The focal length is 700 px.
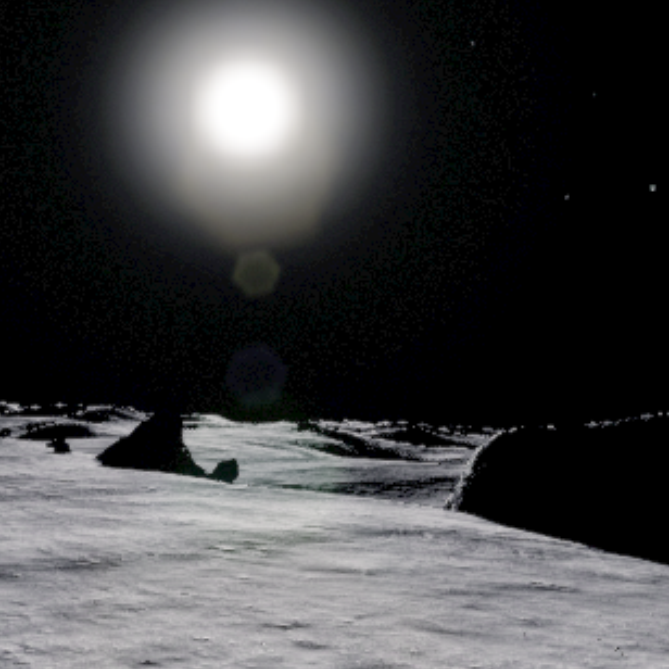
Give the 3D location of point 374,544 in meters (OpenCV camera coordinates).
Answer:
(0.97, 5.89, 19.71)

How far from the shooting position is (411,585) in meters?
14.3

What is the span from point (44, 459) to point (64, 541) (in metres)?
44.7

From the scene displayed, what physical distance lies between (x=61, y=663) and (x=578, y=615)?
862 centimetres

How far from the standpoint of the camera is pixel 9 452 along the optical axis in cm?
6000

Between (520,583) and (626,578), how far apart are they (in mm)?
3076

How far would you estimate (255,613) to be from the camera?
11.3m

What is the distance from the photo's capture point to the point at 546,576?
16.2 meters

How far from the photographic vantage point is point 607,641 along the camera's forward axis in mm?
10926

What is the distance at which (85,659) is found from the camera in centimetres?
861

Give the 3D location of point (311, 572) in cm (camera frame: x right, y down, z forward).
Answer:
(-60, 519, 1518)

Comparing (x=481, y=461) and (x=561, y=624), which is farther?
(x=481, y=461)

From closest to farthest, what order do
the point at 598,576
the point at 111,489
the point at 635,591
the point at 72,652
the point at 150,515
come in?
1. the point at 72,652
2. the point at 635,591
3. the point at 598,576
4. the point at 150,515
5. the point at 111,489

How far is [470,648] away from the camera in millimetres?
10054

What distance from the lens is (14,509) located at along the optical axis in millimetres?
23932

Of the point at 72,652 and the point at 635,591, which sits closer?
the point at 72,652

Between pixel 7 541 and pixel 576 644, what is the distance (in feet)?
45.1

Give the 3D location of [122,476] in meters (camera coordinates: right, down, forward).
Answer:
(-12.84, 8.63, 40.39)

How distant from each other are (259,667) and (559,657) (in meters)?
4.14

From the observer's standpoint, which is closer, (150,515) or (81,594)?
(81,594)

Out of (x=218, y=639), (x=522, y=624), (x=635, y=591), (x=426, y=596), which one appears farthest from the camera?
(x=635, y=591)

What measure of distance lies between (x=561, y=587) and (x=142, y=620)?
8.79 metres

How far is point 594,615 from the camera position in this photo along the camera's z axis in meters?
12.6
